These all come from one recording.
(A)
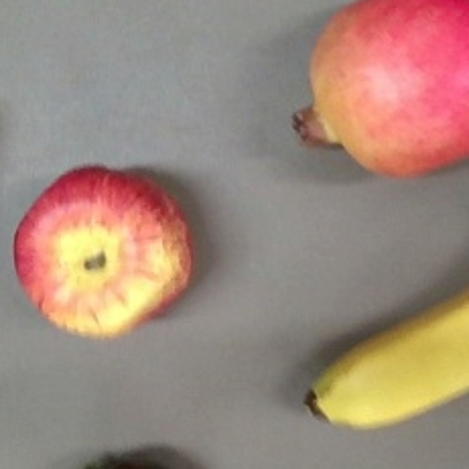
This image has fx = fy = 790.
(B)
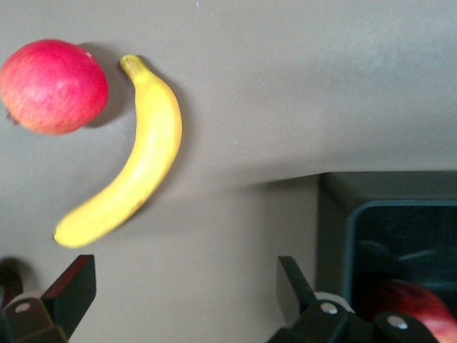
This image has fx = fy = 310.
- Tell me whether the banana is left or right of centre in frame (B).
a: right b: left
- b
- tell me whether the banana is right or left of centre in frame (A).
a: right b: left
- a
